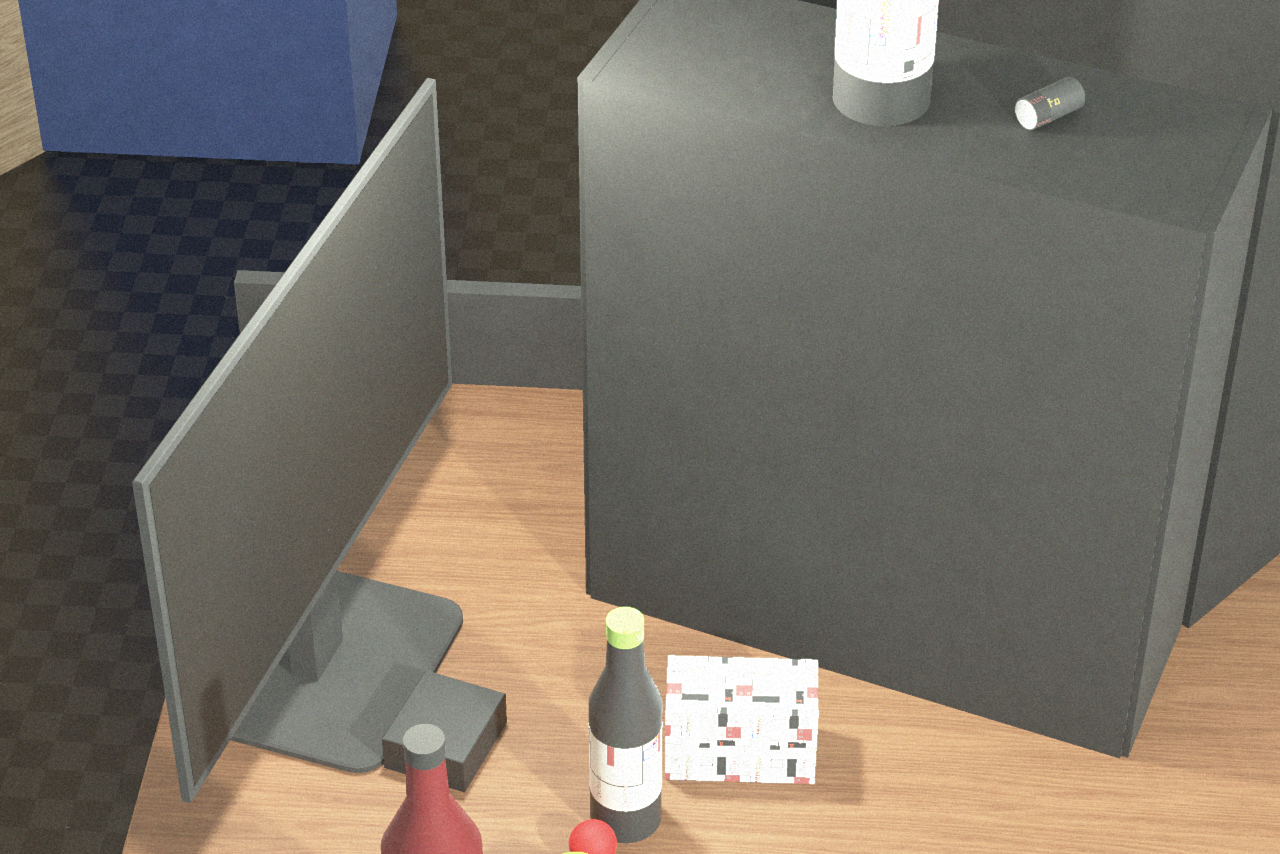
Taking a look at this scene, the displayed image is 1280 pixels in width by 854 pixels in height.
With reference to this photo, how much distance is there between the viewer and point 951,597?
2.400 metres

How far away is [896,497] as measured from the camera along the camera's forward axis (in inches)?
92.73

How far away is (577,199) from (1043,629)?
2223 mm

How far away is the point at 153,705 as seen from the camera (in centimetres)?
365.3

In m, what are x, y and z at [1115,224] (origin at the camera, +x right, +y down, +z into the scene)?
(0.352, -0.150, 2.098)

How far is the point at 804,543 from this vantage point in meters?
2.432

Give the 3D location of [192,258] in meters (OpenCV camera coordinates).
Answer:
(-0.691, -0.260, 4.375)

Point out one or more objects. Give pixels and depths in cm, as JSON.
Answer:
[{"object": "box", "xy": [459, 719], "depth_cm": 241.9}]

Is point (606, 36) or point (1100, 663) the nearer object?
point (1100, 663)

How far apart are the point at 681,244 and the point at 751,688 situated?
385mm

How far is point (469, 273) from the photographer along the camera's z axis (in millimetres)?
4347

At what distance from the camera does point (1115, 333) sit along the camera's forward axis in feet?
7.084

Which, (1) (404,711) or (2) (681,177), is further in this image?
(1) (404,711)

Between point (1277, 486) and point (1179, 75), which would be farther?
point (1179, 75)

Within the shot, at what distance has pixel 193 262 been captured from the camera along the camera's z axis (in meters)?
4.367

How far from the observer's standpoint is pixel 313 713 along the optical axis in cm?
246.2

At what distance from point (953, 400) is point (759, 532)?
0.848 feet

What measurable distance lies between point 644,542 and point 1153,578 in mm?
465
